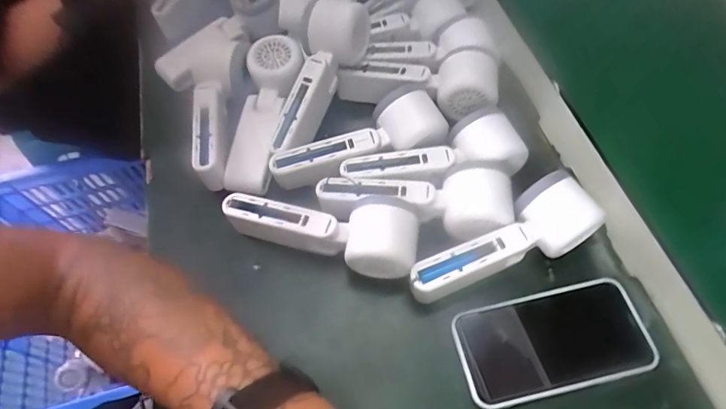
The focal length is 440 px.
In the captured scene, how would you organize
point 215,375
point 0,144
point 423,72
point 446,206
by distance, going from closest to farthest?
point 215,375
point 446,206
point 423,72
point 0,144

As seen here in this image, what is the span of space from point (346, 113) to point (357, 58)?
5.5 cm

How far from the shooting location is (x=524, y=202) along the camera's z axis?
0.368 m

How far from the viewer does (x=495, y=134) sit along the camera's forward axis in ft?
1.365

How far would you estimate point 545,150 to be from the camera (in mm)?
445

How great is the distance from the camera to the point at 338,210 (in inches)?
14.83

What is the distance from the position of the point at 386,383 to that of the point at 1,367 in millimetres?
737

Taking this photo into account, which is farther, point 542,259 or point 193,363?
point 542,259

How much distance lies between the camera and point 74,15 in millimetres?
525

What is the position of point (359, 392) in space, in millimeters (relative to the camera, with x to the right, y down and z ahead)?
(-3, 143, 334)

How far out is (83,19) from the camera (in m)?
0.531

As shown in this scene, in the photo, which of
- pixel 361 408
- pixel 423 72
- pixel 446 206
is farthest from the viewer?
pixel 423 72

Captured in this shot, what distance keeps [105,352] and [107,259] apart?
0.070m

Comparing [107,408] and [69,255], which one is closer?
[69,255]

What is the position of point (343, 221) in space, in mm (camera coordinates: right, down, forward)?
(-17, 14, 374)

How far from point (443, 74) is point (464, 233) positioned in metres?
0.167

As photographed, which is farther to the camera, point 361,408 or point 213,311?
point 361,408

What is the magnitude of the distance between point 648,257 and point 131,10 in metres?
0.587

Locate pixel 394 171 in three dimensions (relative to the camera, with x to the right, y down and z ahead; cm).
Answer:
(2.8, -2.9, 39.1)

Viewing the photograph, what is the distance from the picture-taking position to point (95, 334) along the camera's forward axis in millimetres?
282

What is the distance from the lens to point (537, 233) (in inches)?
14.26

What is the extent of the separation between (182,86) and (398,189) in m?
0.268

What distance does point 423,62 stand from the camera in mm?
446
